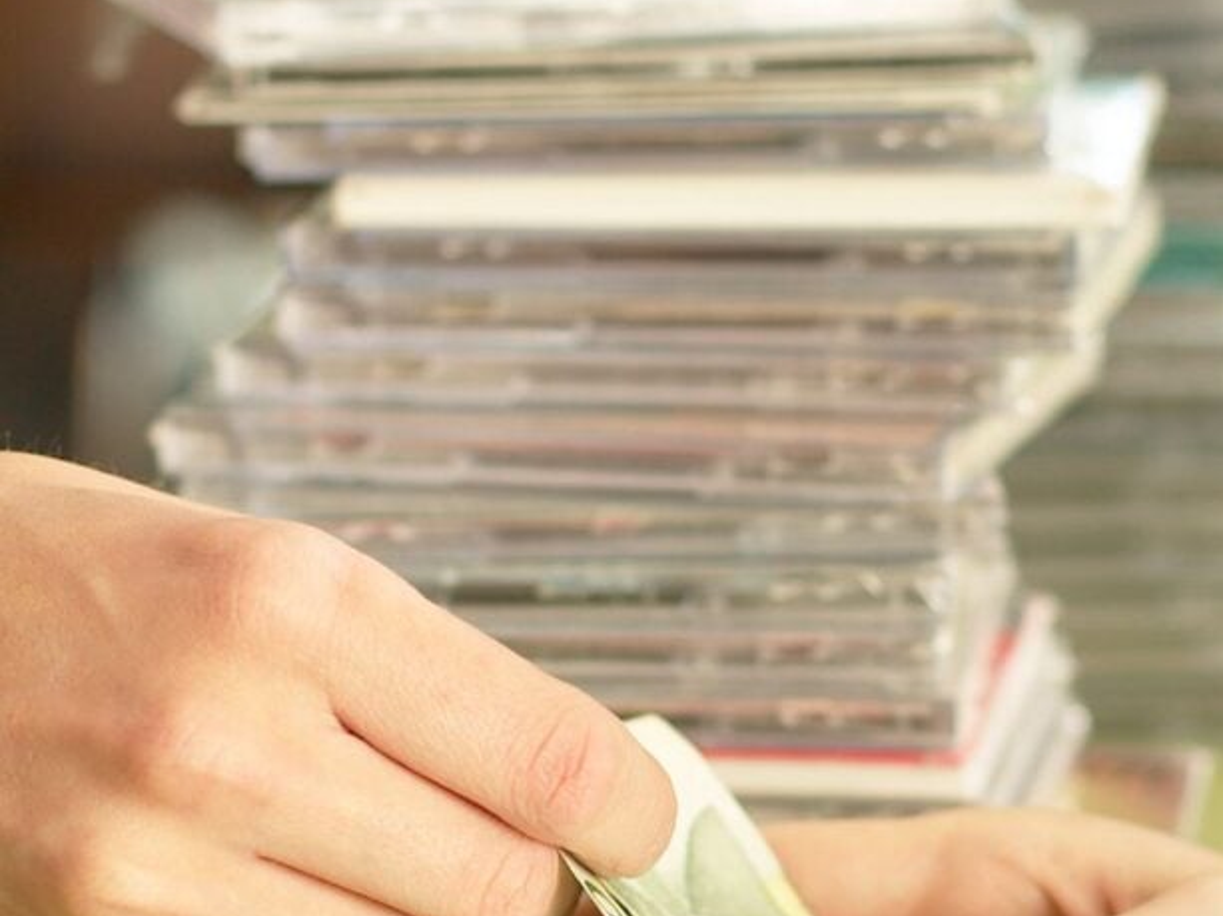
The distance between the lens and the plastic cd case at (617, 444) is seventy-four centimetres.
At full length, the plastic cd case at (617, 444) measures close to fifteen centimetres.
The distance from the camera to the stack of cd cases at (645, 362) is seventy-four centimetres.
